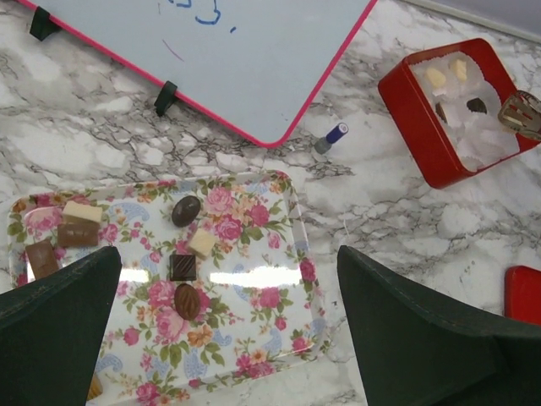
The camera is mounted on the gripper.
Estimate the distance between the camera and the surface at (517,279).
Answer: 0.530 metres.
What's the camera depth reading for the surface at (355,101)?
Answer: 0.528 metres.
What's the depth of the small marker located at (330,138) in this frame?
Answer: 0.452 metres.
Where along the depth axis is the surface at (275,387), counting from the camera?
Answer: 0.376 metres.
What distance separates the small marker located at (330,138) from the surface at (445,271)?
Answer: 0.235 metres.
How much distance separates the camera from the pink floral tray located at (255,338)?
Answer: 0.380 metres.
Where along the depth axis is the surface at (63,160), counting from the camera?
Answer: 0.364 metres.
